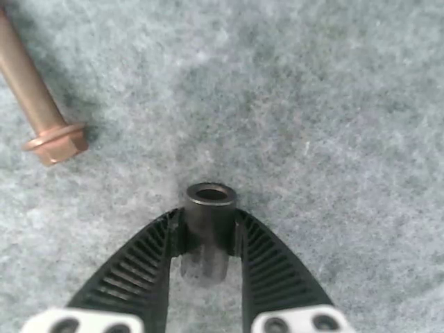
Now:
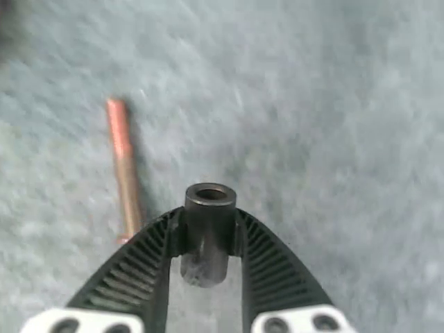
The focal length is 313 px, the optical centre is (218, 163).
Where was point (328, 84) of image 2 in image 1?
out of view
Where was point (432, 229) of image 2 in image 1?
out of view
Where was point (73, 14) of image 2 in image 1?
out of view
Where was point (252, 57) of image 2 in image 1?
out of view
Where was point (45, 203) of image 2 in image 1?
out of view
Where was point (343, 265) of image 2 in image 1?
[392, 115]
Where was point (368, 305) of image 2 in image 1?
[442, 168]
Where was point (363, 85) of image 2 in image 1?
out of view
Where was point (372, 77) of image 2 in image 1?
out of view
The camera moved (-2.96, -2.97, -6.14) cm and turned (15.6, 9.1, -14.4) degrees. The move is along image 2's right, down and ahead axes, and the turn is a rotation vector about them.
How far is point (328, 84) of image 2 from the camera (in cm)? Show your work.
Same point in image 1: out of view, so can't triangulate
Estimated depth ~ 16.7 cm
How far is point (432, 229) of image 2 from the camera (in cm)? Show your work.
Same point in image 1: out of view, so can't triangulate
Estimated depth ~ 18.1 cm
